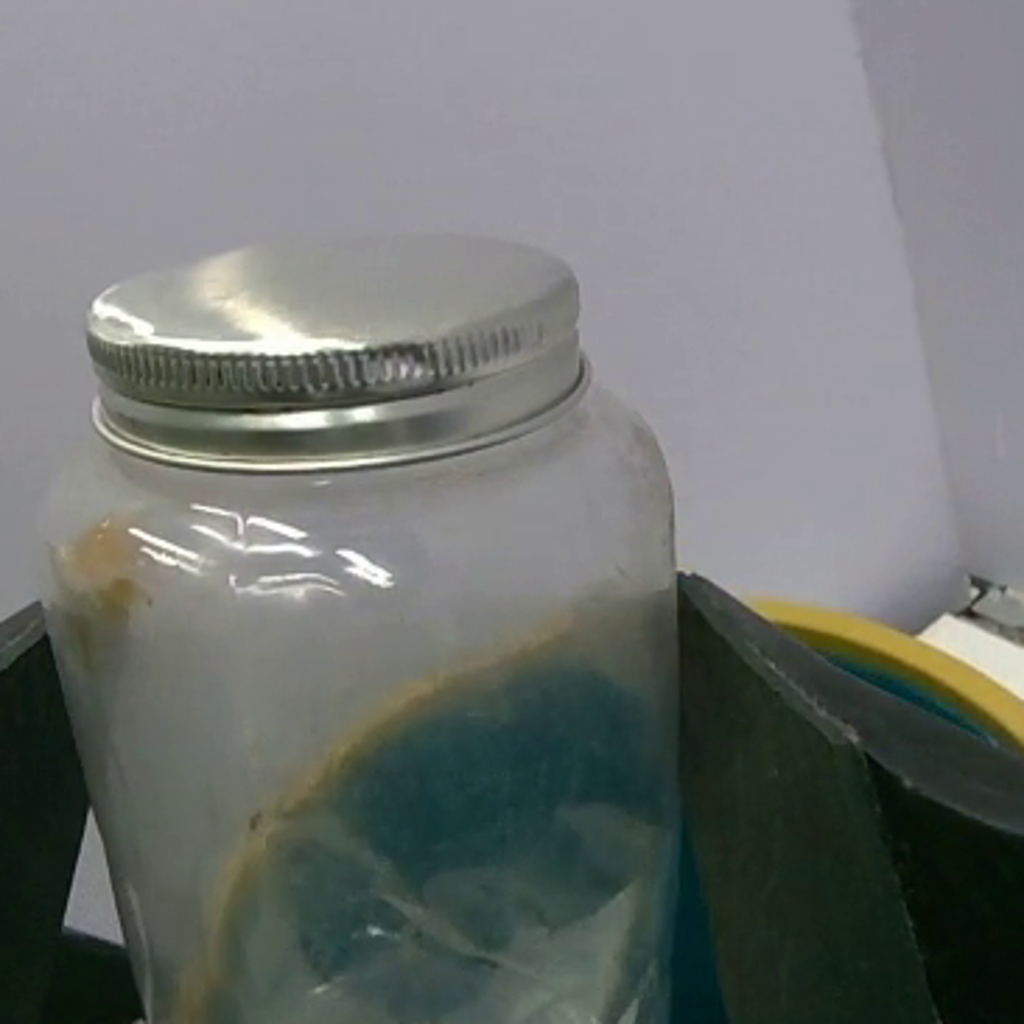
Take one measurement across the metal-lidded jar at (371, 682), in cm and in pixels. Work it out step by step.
Actual size ≈ 6.7 cm
Edge pixels: (65, 682), (672, 682)
Size in the image = 672 - 65 = 607 px
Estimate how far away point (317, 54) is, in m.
0.426
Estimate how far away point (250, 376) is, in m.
0.097
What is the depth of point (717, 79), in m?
0.511
